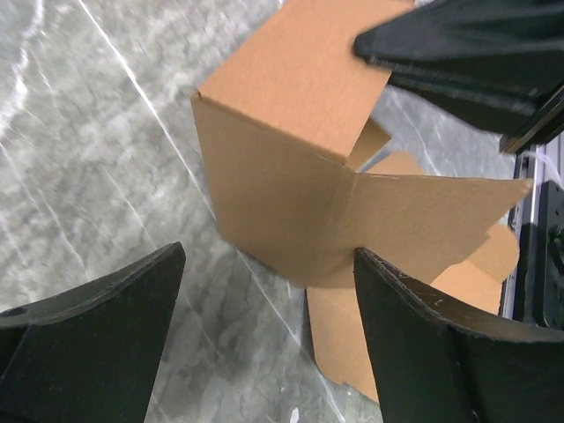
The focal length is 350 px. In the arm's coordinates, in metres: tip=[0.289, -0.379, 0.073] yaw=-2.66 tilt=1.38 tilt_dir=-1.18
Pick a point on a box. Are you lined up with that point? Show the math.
Box: at (286, 132)
Going straight down, the gripper lands at: (227, 285)
Offset right in the image: about -0.015 m, ignoring height (the point only appears right of the landing spot because of the viewpoint)
Offset up in the image: about 0.025 m
Image right, in the arm's axes = (cos(yaw), sin(yaw)) = (cos(-2.66), sin(-2.66)) = (-0.886, -0.463)
Image up, in the arm's axes = (-sin(yaw), cos(yaw)) = (0.463, -0.886)
Move = offset right * image right + offset up * image up = -0.015 * (-0.886, -0.463) + 0.025 * (0.463, -0.886) = (0.025, -0.015) m
Goal = tip + move = (0.289, -0.379) + (0.025, -0.015) = (0.314, -0.394) m
Length of the move = sqrt(0.025^2 + (-0.015)^2) = 0.029 m
Lined up (within 0.02 m)? 0.029 >= 0.02, so no
